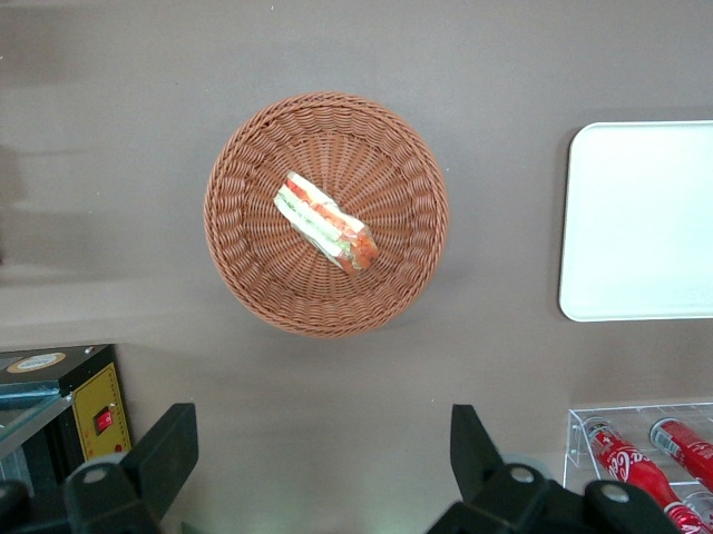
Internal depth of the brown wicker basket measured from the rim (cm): 5
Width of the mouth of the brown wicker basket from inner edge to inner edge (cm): 27
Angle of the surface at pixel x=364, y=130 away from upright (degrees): 34
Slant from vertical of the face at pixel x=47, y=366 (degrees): 1
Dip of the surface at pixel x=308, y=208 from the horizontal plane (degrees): 47
